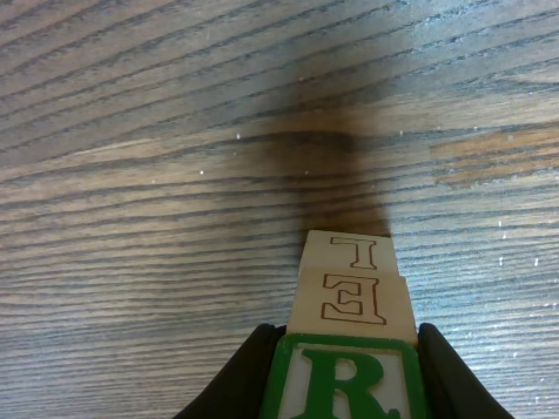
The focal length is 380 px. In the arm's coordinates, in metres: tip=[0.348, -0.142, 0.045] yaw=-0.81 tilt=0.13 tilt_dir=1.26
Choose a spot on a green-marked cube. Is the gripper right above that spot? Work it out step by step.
Green-marked cube: pixel (343, 379)
Where the gripper would land: (342, 256)
Gap right in the picture ≈ 0.004 m
Gap up in the picture ≈ 0.011 m, ignoring height (the point only appears below the landing spot because of the viewpoint)
Picture right, in the arm's axes = (cos(yaw), sin(yaw)) = (cos(-0.81), sin(-0.81)) = (0.689, -0.724)
Picture up, in the arm's axes = (-sin(yaw), cos(yaw)) = (0.724, 0.689)
Move = gap right × picture right + gap up × picture up = 0.004 × (0.689, -0.724) + 0.011 × (0.724, 0.689) = (0.011, 0.005) m
New position = tip + move = (0.348, -0.142) + (0.011, 0.005) = (0.359, -0.137) m
Length of the move = √(0.011² + 0.005²) = 0.012 m
Lined up (within 0.02 m)? 0.012 < 0.02, so yes
